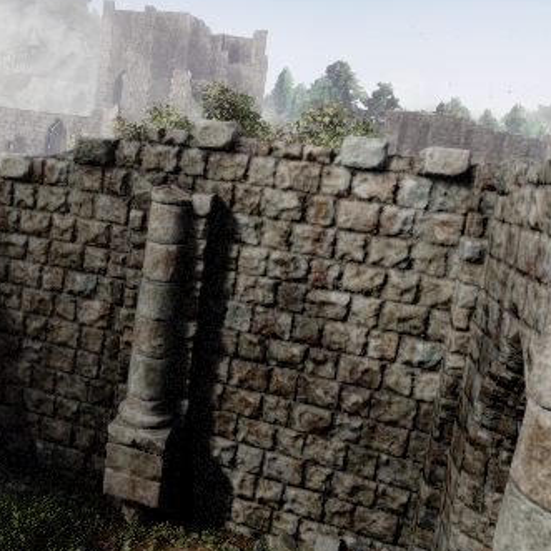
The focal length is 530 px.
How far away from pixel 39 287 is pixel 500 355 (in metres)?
7.32

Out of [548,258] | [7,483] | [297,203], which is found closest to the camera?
[548,258]

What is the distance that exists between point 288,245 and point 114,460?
4.49 meters

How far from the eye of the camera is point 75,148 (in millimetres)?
8541

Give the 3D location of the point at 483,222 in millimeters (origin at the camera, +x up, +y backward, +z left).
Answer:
(769, -7656, -2782)

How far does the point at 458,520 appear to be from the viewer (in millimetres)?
7524

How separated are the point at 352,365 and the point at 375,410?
0.77m

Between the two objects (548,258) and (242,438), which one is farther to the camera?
(242,438)

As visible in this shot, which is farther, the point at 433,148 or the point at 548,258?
the point at 433,148

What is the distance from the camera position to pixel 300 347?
8.74m

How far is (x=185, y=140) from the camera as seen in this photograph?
8.35m

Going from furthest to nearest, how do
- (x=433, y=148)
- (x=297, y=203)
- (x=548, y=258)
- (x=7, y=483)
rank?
(x=7, y=483), (x=297, y=203), (x=433, y=148), (x=548, y=258)

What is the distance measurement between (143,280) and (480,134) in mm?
42409

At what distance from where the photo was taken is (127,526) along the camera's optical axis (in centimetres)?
899

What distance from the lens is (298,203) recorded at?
8.30 meters

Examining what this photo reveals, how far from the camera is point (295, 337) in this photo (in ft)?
28.6

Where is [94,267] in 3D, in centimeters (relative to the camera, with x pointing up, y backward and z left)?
(16, -899, 318)

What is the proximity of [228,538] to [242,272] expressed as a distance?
450 centimetres

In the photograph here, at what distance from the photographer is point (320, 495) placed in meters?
9.11

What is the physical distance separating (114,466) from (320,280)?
4514 mm

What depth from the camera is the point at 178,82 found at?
53986 millimetres

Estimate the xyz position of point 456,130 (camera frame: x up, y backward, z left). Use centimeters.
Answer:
(1195, -4459, -1446)
